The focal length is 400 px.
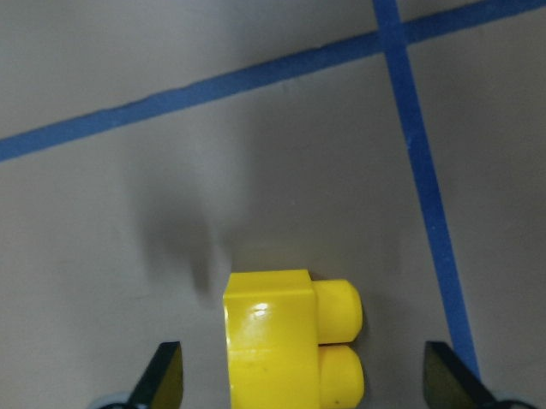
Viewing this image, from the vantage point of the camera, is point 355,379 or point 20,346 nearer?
point 355,379

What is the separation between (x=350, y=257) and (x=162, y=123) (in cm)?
10.7

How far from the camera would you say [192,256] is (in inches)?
7.47

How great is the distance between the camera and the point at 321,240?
7.40 inches

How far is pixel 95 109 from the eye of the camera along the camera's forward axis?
0.181 m

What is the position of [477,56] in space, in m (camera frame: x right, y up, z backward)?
(0.091, 0.066, -0.176)

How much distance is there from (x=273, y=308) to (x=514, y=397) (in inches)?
5.42

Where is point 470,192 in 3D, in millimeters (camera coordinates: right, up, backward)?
(91, 5, -184)

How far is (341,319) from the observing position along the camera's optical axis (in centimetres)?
16.6

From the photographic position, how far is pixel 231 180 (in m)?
0.185

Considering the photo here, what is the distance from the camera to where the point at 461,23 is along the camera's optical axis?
0.174 m

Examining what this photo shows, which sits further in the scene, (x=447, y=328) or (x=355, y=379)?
(x=447, y=328)

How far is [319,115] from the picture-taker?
180mm

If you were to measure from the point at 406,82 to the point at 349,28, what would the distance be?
0.115 feet

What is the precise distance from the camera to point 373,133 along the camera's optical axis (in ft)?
0.594

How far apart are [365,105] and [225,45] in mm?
68

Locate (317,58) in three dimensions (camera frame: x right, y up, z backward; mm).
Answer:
(20, 65, -177)

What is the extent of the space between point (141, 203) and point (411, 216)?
0.415 feet

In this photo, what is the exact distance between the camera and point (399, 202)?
0.607 feet

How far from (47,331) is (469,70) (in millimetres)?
234

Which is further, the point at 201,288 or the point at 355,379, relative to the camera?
the point at 201,288
